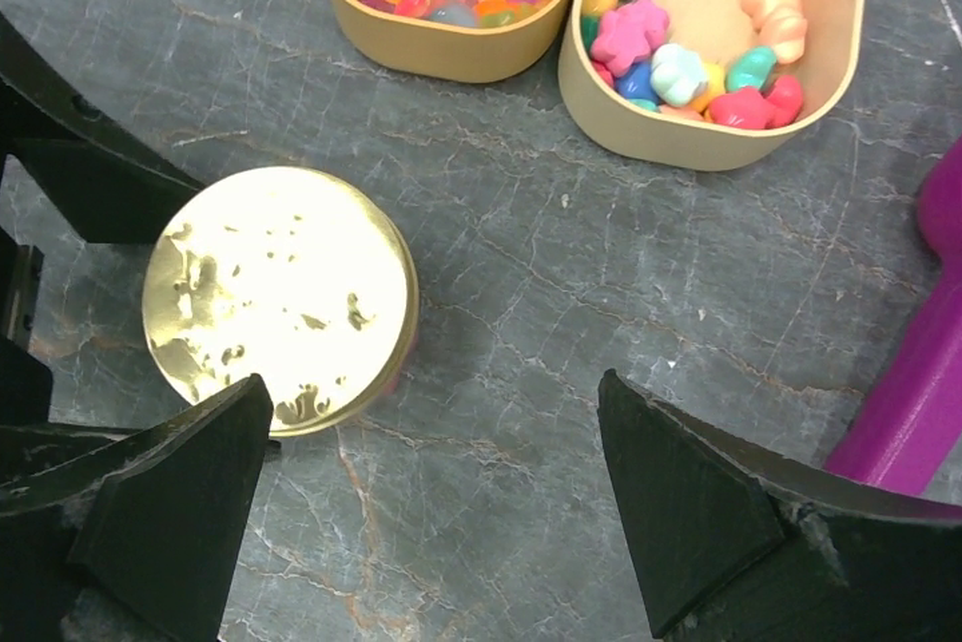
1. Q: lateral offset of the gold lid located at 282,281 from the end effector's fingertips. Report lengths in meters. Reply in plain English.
The lateral move that lines the hand up with the gold lid located at 282,281 is 0.045 m to the left.
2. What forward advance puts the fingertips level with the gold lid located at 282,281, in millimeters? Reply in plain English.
To be level with the gold lid located at 282,281, the gripper must still advance 37 mm.
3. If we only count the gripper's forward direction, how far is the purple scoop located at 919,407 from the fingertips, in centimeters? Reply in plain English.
The along-axis distance from the fingertips to the purple scoop located at 919,407 works out to 2.0 cm.
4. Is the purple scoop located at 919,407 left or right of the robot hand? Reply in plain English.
The side of the gripper that the purple scoop located at 919,407 is on is the right.
